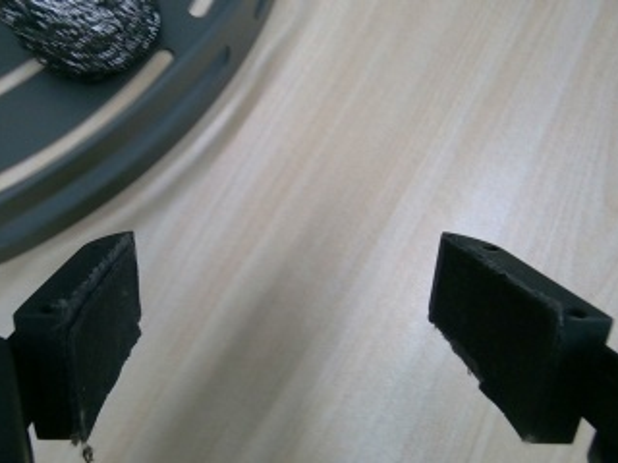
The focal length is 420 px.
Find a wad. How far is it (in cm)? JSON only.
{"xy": [82, 27], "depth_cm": 14.8}
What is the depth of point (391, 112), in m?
0.181
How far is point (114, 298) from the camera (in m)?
0.084
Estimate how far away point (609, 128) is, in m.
0.183
